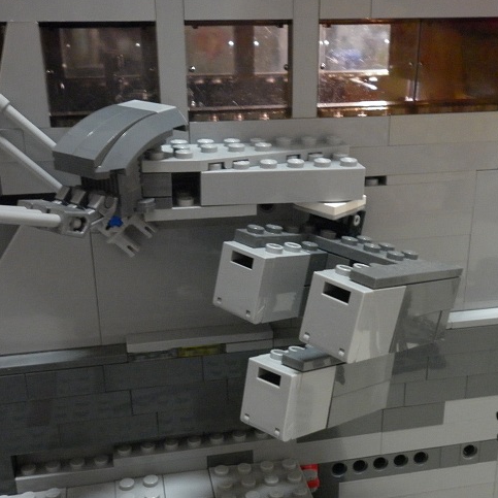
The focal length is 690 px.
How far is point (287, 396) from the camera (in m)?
0.190
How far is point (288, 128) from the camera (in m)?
0.216
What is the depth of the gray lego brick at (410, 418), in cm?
25.7
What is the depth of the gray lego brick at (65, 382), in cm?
22.3
